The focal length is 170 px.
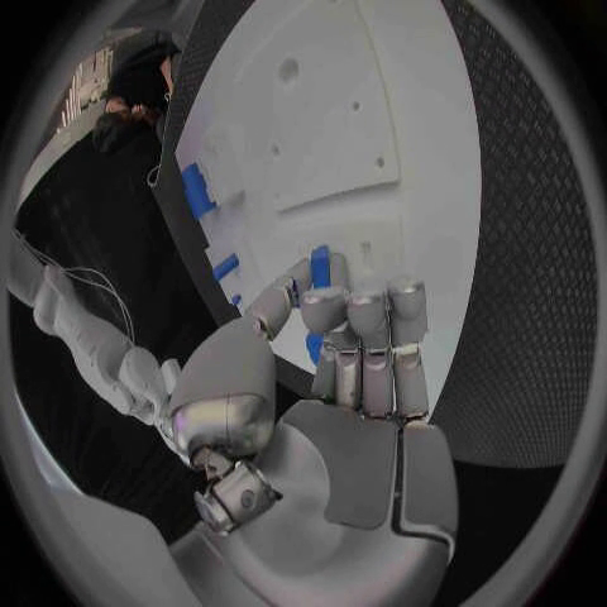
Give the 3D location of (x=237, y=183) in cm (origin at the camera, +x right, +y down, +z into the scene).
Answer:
(-7.6, -10.2, 15.8)

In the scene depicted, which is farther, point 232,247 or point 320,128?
point 232,247

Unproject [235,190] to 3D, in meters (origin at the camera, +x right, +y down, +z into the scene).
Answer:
(-0.077, -0.096, 0.159)

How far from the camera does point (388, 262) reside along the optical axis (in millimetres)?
113

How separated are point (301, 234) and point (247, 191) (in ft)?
0.262

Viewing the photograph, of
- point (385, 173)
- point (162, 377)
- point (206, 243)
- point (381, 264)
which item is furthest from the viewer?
point (206, 243)

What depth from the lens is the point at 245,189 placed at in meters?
0.164

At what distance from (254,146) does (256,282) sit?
138 millimetres

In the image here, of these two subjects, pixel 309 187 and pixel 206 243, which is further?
pixel 206 243

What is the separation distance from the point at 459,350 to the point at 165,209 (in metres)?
0.712

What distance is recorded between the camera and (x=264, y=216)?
170 mm

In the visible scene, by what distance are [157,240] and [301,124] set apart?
2.037ft

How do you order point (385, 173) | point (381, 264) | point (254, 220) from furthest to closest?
1. point (254, 220)
2. point (381, 264)
3. point (385, 173)

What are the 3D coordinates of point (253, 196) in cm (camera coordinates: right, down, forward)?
(-5.7, -9.0, 16.4)

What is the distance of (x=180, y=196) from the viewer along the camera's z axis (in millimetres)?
294

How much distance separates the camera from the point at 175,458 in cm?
74.5

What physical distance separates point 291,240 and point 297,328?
0.114 m

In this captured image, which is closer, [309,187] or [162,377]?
[309,187]

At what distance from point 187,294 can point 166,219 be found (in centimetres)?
23.4

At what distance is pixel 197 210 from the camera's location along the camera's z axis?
0.190 metres

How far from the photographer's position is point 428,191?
0.271ft

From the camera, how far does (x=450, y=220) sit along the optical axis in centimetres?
8.1

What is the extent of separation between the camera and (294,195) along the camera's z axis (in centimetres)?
12.9
